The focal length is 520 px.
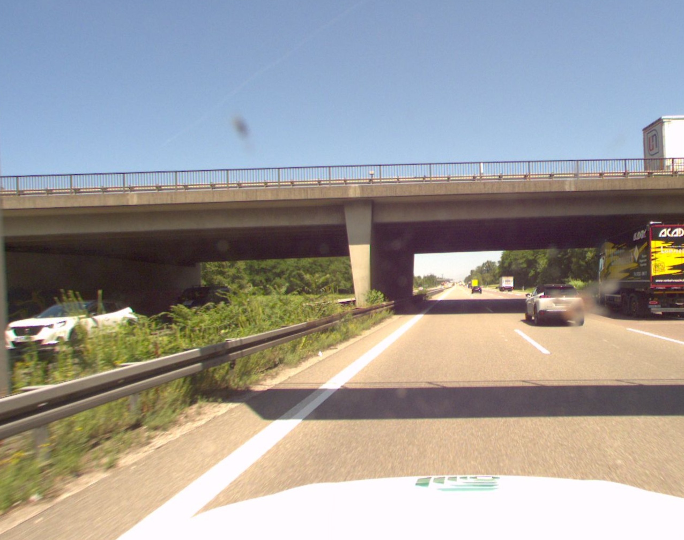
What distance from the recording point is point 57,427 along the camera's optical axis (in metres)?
5.65

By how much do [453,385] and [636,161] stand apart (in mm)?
27270

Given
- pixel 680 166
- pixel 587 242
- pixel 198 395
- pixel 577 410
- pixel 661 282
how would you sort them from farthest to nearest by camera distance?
1. pixel 587 242
2. pixel 680 166
3. pixel 661 282
4. pixel 198 395
5. pixel 577 410

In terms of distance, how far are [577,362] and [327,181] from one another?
19.5 meters

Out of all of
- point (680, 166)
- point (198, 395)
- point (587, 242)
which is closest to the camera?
point (198, 395)

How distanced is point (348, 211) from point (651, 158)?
50.9 ft

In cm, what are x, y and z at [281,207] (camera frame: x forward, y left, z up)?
(2777, 279, 313)

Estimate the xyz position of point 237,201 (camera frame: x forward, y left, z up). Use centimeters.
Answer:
(2672, 470, 325)

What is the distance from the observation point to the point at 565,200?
25.5 meters

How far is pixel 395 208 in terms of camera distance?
2686cm

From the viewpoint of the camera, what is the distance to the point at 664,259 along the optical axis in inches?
701

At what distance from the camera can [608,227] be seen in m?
32.8

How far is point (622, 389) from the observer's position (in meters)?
6.73

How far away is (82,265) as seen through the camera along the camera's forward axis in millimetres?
40466

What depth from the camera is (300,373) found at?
31.1ft

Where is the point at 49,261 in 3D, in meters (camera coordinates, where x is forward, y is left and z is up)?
(37.59, 17.84, 0.51)

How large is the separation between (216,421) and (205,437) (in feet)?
2.30

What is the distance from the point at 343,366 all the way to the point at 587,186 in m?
19.3

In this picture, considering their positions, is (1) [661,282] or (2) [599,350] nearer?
(2) [599,350]

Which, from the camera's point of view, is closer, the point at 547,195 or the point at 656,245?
the point at 656,245

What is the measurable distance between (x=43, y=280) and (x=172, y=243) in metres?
7.70

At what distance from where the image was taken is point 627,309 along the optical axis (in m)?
22.0

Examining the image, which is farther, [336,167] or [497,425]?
[336,167]
